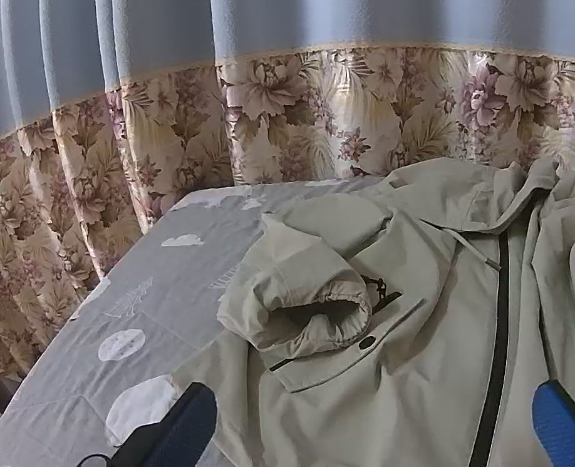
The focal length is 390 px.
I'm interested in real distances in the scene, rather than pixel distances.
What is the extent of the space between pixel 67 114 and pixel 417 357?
32.84 inches

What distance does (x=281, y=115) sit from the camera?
747 millimetres

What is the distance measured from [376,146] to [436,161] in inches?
4.88

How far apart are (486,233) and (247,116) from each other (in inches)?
18.38

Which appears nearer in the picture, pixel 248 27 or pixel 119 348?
pixel 119 348

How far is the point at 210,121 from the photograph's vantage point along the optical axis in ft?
2.683

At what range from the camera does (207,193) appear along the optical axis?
74.8cm

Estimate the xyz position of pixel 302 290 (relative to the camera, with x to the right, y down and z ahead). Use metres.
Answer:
(0.012, 0.046, 0.310)

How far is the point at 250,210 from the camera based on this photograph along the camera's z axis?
25.22 inches

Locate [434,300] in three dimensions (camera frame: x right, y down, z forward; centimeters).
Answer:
(13.4, 6.1, 33.2)

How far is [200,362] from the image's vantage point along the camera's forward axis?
1.000ft

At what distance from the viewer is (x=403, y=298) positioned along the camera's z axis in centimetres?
34.4

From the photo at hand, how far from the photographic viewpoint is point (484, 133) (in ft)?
2.105

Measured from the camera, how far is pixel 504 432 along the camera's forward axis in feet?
0.646

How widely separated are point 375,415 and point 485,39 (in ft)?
2.110

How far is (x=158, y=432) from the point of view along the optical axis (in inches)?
3.25

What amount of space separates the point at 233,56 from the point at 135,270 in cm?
39.5

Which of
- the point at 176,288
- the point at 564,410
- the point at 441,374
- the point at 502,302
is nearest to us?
the point at 564,410

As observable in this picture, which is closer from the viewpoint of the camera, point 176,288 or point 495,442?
point 495,442

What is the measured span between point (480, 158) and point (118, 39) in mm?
718

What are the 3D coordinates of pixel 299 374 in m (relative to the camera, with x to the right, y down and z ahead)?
(0.007, 0.112, 0.295)

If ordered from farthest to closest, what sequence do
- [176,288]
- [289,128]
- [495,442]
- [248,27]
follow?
[289,128] > [248,27] > [176,288] > [495,442]

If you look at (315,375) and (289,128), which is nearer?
(315,375)
